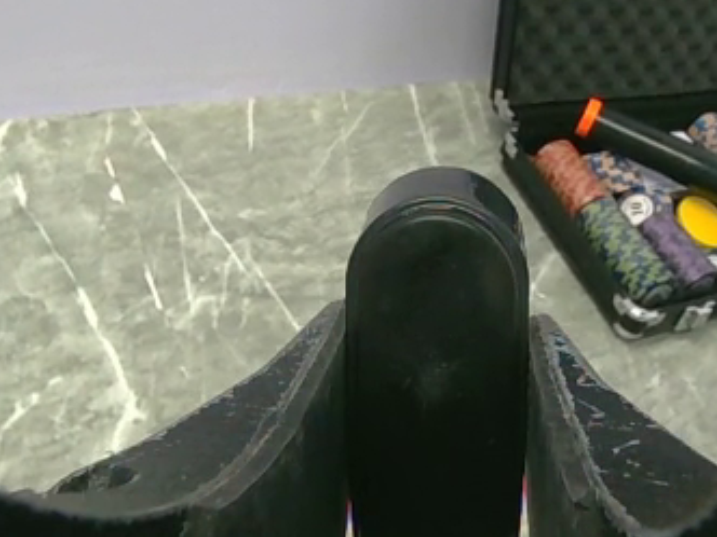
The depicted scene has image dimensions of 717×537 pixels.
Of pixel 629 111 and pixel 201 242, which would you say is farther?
pixel 629 111

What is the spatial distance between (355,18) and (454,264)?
1.983 feet

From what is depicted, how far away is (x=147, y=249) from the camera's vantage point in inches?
22.77

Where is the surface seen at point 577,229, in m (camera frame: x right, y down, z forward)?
(0.167, -0.030, 0.631)

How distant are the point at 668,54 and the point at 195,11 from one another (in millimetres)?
420

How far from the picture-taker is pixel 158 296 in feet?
1.819

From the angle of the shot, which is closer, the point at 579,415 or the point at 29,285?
the point at 579,415

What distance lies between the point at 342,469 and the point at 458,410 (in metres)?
0.020

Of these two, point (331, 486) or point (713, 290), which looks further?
point (713, 290)

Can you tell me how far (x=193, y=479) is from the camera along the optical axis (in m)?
0.079

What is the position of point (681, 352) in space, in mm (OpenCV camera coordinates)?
(238, 63, 601)

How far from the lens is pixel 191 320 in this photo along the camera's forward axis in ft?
1.790

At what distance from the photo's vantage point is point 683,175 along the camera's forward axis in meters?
0.667

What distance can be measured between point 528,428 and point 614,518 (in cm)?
6.7

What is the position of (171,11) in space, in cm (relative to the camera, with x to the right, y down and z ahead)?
(-13.4, -18.7, 63.1)

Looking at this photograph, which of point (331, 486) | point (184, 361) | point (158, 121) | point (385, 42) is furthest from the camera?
point (385, 42)

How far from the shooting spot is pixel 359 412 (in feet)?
0.429

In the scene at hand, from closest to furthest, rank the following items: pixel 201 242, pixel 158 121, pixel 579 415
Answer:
pixel 579 415, pixel 201 242, pixel 158 121

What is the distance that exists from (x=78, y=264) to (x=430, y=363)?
0.470 m

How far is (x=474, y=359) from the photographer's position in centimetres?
12.8

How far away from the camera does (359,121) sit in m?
0.713

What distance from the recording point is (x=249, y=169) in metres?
0.648

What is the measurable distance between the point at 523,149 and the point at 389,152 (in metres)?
0.110
